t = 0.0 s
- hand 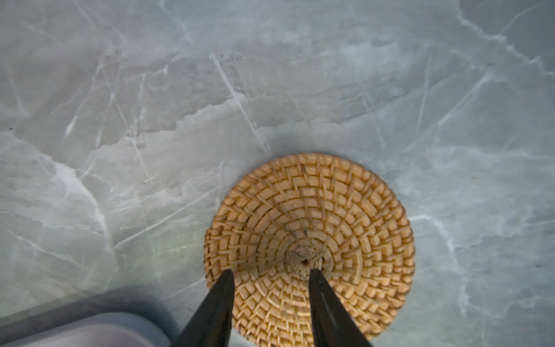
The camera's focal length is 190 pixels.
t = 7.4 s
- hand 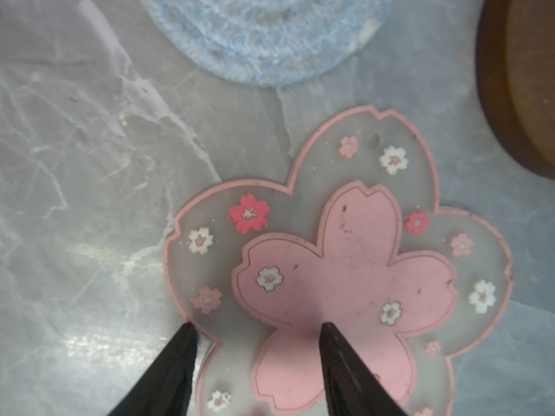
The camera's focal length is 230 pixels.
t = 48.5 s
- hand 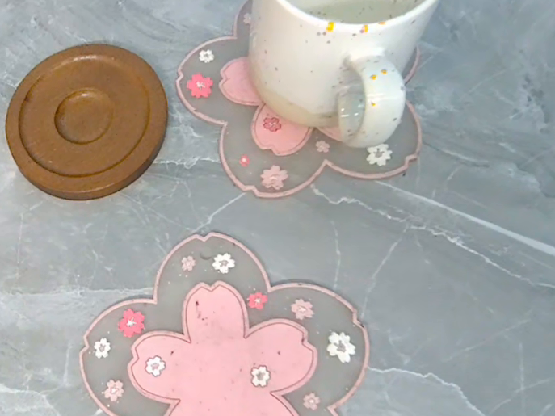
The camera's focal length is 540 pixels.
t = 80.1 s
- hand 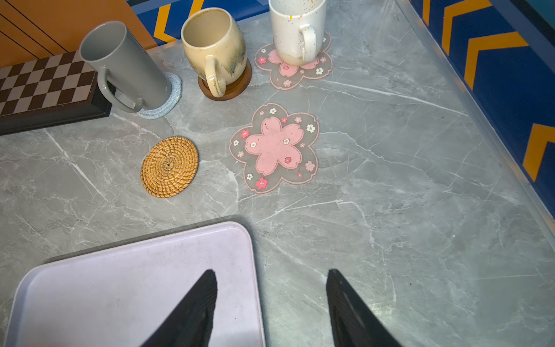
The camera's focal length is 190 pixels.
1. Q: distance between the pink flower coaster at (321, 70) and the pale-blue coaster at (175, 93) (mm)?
290 mm
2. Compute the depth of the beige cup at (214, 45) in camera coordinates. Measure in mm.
291 mm
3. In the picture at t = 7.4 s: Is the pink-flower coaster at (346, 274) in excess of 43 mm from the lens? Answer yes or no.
Yes
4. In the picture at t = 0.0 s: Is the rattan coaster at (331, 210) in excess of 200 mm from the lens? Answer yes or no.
No
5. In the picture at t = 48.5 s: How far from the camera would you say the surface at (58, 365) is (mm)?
289 mm
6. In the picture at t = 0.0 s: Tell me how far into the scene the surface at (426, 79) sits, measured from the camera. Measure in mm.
92 mm
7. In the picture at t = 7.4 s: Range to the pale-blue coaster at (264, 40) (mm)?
84 mm
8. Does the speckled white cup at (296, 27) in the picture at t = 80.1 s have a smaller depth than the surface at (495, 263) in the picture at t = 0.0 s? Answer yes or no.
No
